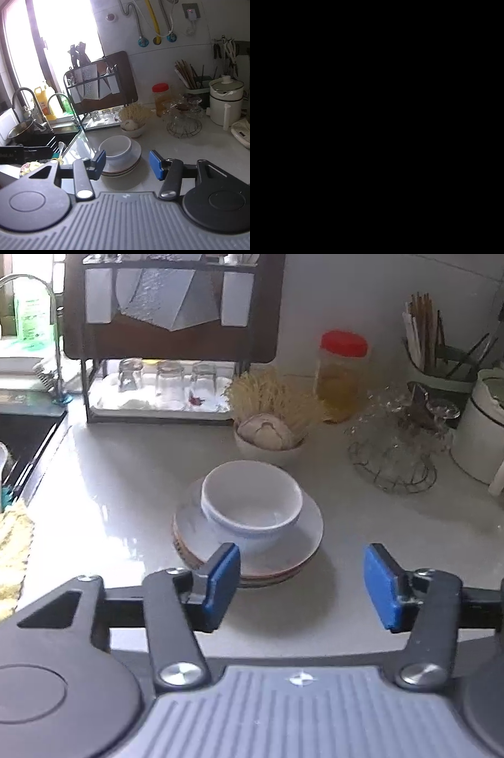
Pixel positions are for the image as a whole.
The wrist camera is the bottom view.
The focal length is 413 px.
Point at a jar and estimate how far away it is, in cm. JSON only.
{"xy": [341, 377], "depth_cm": 78.0}
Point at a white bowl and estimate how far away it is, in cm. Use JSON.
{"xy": [253, 506], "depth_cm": 52.6}
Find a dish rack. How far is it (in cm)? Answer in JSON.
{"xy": [173, 264], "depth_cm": 54.6}
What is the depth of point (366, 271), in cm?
74.2
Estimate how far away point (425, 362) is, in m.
0.775
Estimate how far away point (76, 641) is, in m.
0.062
